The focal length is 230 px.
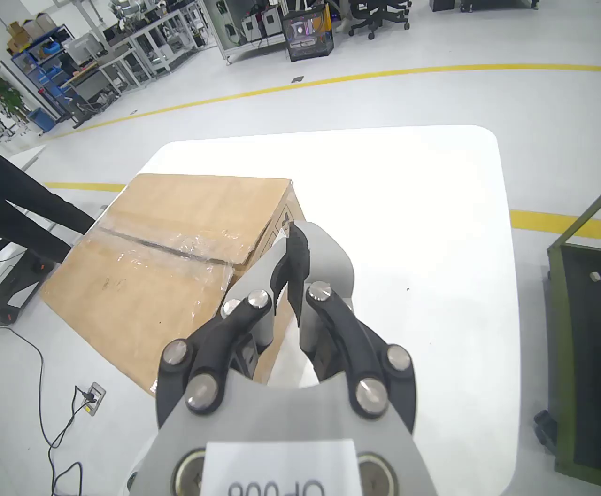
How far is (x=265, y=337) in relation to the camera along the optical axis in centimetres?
8.9

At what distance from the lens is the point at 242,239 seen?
24.0cm

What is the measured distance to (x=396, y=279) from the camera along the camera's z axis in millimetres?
323

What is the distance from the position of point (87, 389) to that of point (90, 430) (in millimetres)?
199

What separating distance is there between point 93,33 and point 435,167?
6544 millimetres

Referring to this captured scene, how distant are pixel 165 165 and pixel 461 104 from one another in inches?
70.35

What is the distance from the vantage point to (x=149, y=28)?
3649 millimetres

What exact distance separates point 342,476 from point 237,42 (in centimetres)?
410.7

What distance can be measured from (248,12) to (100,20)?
11.459ft

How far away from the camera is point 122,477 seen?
792 millimetres

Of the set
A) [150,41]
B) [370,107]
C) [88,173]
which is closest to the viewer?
[370,107]

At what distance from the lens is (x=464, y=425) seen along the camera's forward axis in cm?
21.8

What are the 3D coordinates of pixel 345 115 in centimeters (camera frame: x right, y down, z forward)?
(42.2, -94.6, 165.4)

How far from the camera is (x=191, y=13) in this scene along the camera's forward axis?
4088 millimetres

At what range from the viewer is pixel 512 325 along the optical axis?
9.83 inches

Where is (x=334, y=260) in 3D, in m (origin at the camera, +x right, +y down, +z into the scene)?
(0.020, 0.009, 0.101)

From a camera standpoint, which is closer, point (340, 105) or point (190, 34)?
point (340, 105)

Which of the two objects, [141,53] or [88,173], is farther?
[141,53]

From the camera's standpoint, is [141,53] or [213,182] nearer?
[213,182]

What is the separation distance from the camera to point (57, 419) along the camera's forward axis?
1.007m

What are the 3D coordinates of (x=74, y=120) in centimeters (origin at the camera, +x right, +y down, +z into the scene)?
(-424.5, -241.2, 418.9)

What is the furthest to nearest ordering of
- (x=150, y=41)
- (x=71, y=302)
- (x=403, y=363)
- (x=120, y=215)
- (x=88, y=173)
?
(x=150, y=41) > (x=88, y=173) > (x=120, y=215) > (x=71, y=302) > (x=403, y=363)

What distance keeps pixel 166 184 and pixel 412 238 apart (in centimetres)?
38.9
